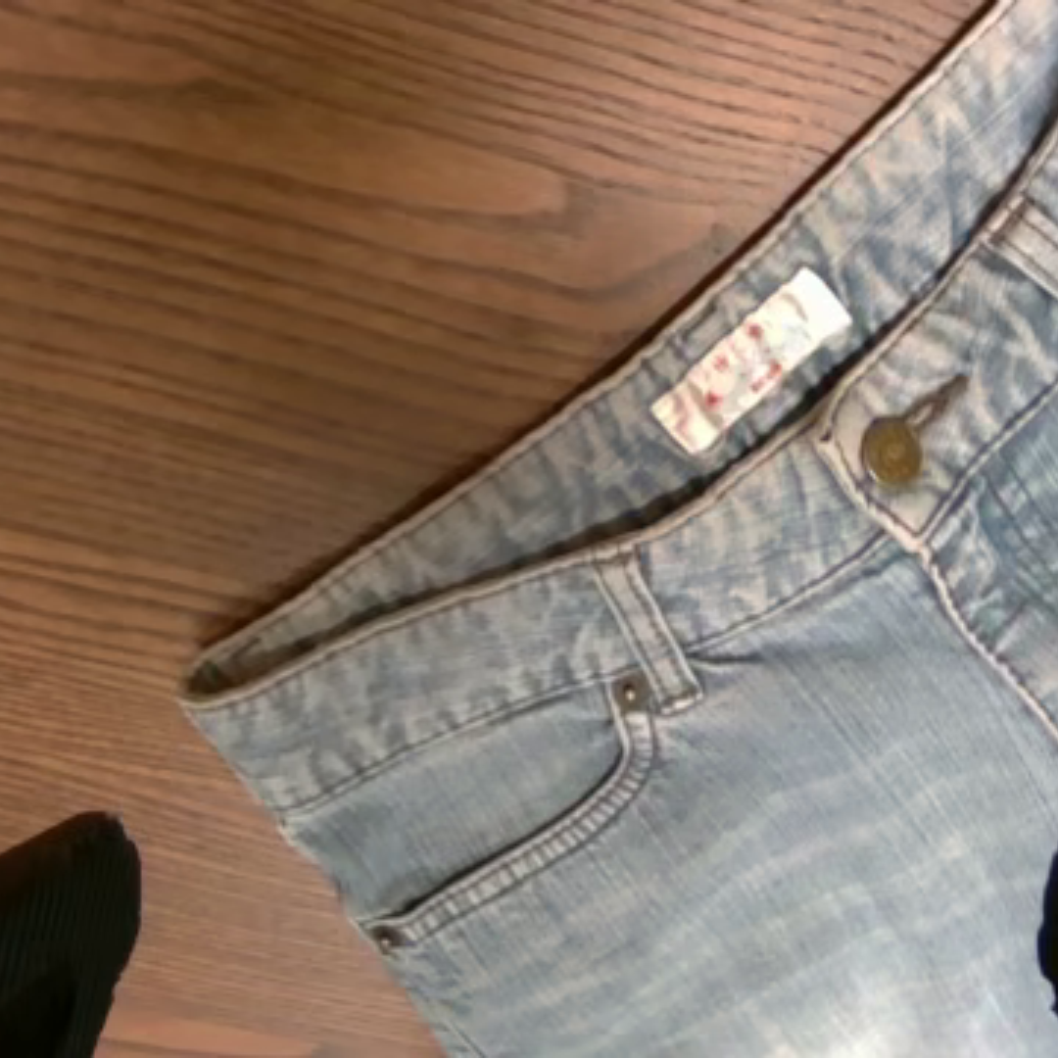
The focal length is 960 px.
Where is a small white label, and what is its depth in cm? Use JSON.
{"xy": [747, 365], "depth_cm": 24.1}
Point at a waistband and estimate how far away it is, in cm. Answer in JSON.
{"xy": [1009, 207], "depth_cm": 23.0}
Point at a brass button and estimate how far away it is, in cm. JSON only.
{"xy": [891, 442], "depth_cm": 24.9}
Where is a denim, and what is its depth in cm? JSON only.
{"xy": [683, 733], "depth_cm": 27.8}
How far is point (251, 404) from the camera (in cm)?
23.9
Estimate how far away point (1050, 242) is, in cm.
23.2
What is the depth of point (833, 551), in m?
0.26
